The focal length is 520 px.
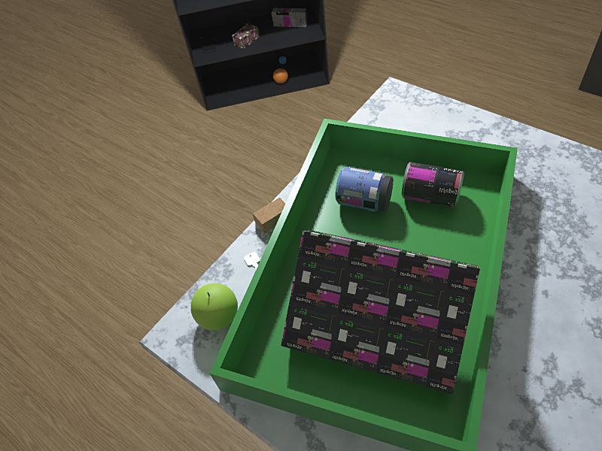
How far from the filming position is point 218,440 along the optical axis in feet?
5.746

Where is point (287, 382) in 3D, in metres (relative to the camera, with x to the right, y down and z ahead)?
(-0.023, 0.260, 0.866)

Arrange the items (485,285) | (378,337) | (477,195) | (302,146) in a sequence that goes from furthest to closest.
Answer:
(302,146) > (477,195) > (485,285) > (378,337)

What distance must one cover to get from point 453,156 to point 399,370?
492mm

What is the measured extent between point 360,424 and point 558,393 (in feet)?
1.049

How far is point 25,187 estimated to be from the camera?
2.578 metres

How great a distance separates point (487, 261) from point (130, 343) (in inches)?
58.42

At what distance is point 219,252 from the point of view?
2220 mm

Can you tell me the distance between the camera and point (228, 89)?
113.25 inches

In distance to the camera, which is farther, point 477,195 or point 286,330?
point 477,195

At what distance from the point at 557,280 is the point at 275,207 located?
54.3 cm

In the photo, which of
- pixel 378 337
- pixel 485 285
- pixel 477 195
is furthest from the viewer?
pixel 477 195

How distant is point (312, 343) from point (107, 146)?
2.194 metres

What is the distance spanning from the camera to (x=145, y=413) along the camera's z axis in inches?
72.06

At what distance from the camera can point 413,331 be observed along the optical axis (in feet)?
2.629

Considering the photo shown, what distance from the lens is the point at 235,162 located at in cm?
253.8

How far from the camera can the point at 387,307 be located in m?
0.812

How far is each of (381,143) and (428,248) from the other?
264 millimetres

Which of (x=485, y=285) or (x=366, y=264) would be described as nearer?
(x=366, y=264)

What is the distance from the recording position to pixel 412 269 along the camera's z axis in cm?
80.0

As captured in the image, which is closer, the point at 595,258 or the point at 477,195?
the point at 595,258

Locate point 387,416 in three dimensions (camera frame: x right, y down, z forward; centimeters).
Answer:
(13.4, 29.7, 81.8)

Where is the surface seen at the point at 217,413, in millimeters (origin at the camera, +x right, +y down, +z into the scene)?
(-289, 648, 1806)
